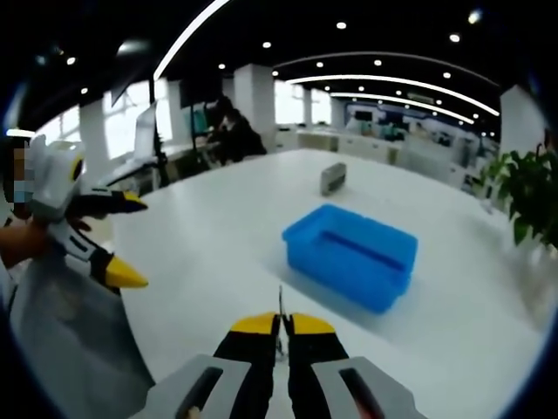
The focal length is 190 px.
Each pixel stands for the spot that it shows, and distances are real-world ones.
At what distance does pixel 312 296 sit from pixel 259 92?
411.2 cm

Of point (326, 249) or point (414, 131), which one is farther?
point (414, 131)

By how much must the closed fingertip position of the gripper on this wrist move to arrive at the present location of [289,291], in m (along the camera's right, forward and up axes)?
(0.006, 0.100, -0.026)

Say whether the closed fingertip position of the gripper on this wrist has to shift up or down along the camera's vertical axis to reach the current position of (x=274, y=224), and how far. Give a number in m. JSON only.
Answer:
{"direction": "up", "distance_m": 0.058}

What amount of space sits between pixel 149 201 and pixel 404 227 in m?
0.743

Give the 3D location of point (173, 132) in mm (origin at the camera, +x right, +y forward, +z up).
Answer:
(-2491, 3434, 2113)

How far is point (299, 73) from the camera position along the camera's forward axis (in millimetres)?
3678

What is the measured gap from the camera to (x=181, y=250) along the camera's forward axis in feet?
0.982

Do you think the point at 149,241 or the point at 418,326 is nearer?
the point at 418,326

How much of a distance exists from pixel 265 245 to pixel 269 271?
6.2 centimetres

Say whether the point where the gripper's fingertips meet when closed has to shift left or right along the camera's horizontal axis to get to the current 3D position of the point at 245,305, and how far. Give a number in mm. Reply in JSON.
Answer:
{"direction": "left", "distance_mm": 47}

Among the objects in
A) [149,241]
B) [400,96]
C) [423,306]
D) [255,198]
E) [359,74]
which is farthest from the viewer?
[400,96]

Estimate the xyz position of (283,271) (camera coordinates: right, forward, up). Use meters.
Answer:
(0.004, 0.259, -0.068)

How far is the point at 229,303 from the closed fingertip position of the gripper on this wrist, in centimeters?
11.5

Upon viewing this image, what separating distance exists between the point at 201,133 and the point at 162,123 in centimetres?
288.2

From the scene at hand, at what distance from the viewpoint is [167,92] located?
286.2 cm

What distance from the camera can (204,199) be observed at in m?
0.489

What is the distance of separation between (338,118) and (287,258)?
20.413ft

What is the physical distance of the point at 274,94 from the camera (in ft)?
11.397

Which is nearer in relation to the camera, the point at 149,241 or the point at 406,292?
the point at 406,292

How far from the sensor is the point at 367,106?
4.394 metres

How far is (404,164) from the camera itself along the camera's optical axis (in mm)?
1192

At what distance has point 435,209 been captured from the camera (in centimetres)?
41.0

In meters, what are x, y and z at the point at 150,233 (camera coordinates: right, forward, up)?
(-0.296, 0.347, -0.024)

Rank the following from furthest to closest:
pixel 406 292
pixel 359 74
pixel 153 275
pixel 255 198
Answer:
pixel 359 74, pixel 255 198, pixel 153 275, pixel 406 292

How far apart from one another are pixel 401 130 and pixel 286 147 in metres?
3.147

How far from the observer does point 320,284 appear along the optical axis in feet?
0.768
